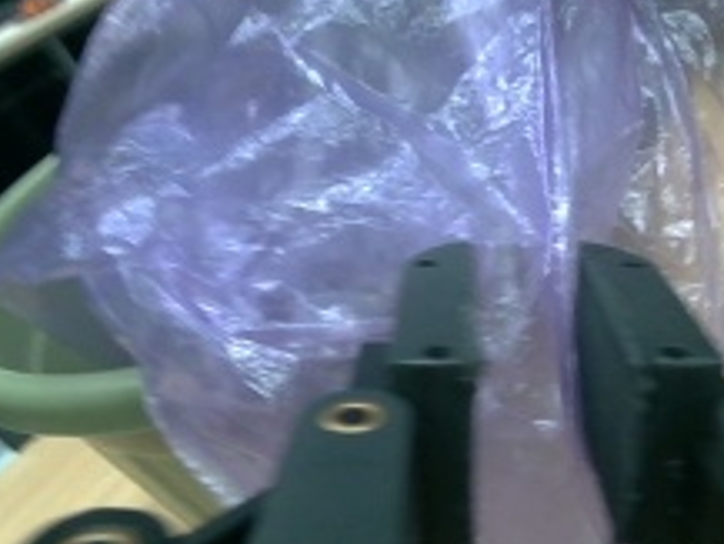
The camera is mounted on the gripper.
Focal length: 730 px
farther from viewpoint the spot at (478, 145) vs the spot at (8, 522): the spot at (8, 522)
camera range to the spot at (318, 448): 7.1 centimeters
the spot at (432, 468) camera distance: 8.2 centimeters
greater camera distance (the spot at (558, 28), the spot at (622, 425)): the spot at (558, 28)
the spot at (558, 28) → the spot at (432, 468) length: 9.1 centimeters
